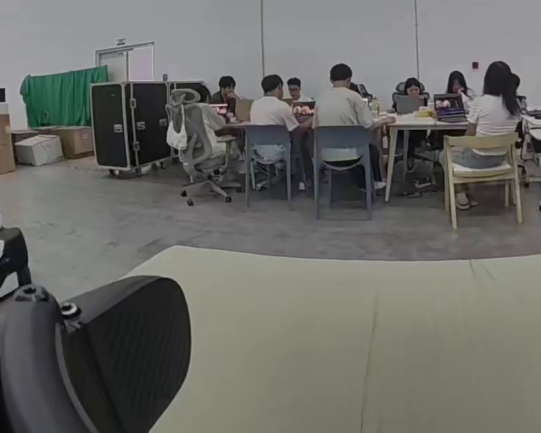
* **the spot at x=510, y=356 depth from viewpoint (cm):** 71
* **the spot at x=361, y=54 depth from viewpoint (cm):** 529
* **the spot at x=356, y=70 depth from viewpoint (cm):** 540
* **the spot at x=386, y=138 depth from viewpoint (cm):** 360
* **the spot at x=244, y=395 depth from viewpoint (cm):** 79
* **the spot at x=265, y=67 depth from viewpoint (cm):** 595
